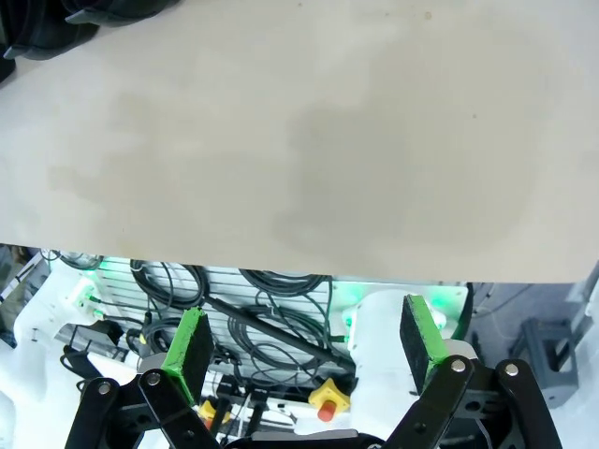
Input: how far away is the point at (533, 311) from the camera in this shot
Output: Maybe 144.5 centimetres.
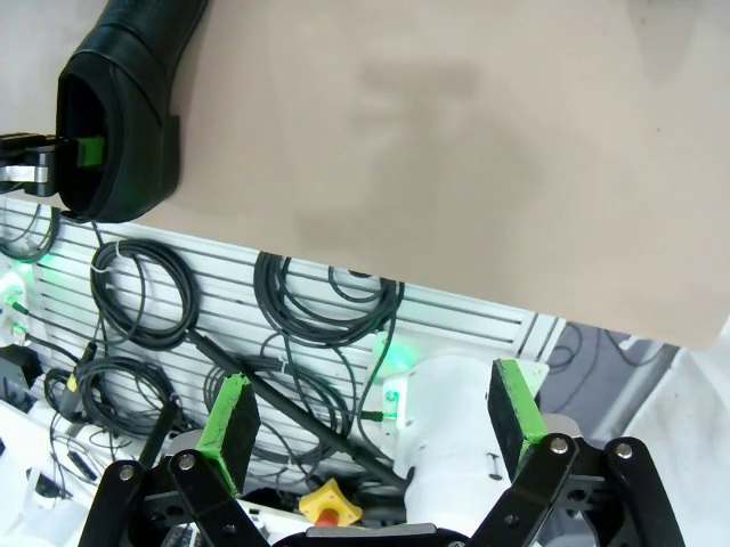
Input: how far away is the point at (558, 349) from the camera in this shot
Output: Maybe 139.0 centimetres.
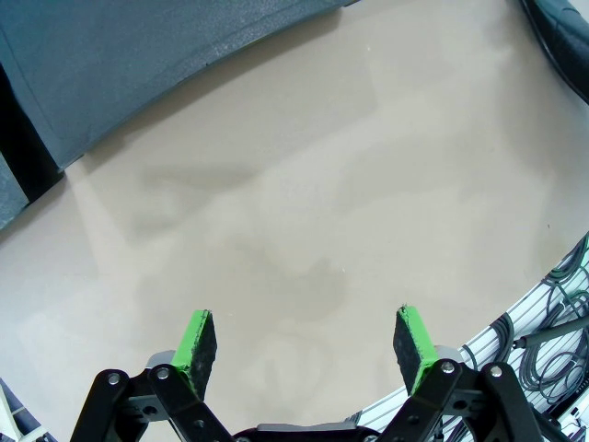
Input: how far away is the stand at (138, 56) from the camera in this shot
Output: Maybe 14.9 centimetres.
